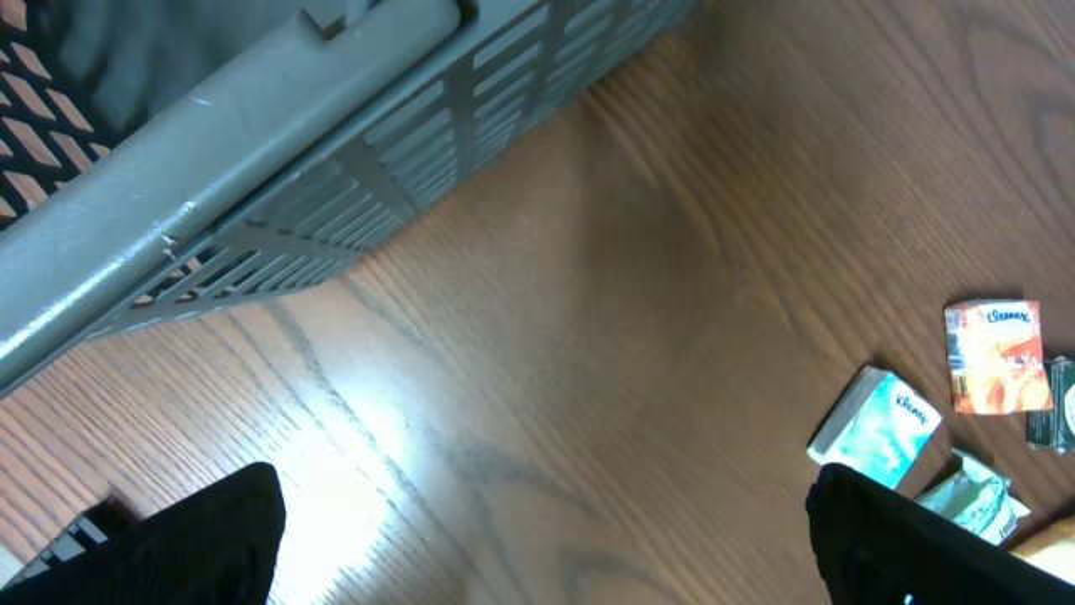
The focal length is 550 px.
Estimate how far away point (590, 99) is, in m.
0.36
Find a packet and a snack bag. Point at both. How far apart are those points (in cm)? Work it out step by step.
Packet: pixel (971, 501), depth ~ 37.4 cm
Snack bag: pixel (995, 326), depth ~ 35.3 cm
Difference in the image plane ~ 12.2 cm
Depth difference = 37.4 - 35.3 = 2.1 cm
Total distance = sqrt(difference in the image plane**2 + depth difference**2) = sqrt(12.2**2 + 2.1**2) = 12.4 cm
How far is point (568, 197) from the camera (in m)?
0.36
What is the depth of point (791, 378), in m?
0.37
